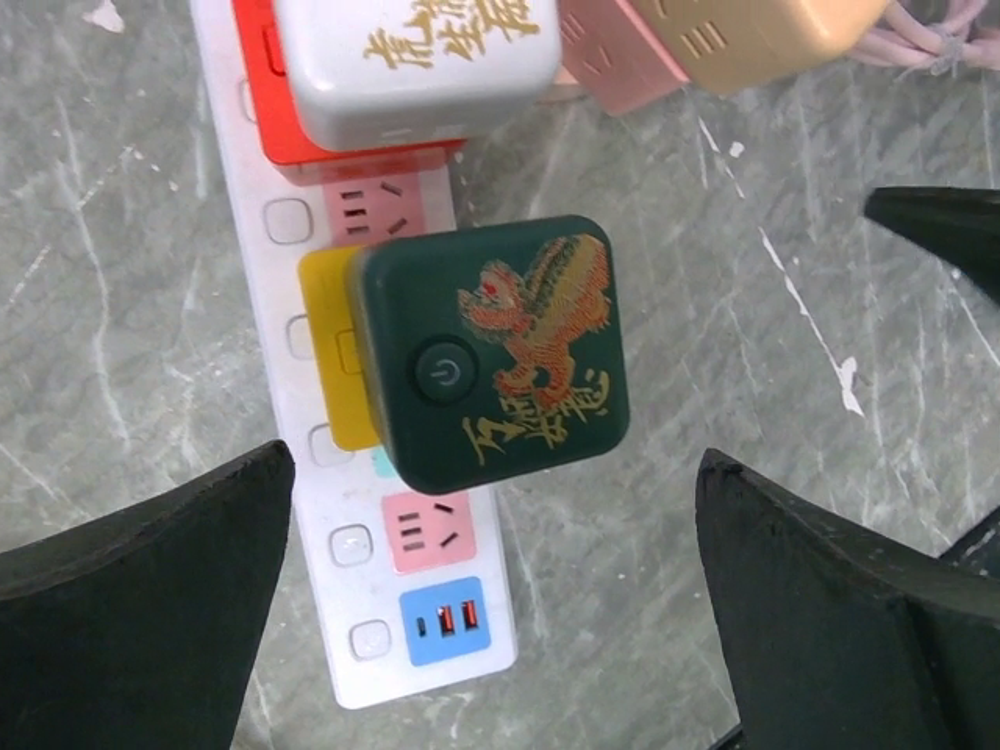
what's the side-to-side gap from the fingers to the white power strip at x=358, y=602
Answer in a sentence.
That's 6.0 centimeters to the left.
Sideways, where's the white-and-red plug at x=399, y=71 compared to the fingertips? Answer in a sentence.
It's 1.8 centimeters to the left.
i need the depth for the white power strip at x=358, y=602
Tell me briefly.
Somewhere near 27.1 centimeters.
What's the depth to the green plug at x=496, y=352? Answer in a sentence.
Its depth is about 14.6 centimeters.
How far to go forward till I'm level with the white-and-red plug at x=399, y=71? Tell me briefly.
About 4.9 centimeters, forward only.
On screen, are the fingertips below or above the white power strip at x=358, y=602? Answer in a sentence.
The fingertips appear above the white power strip at x=358, y=602 in the 2D image.
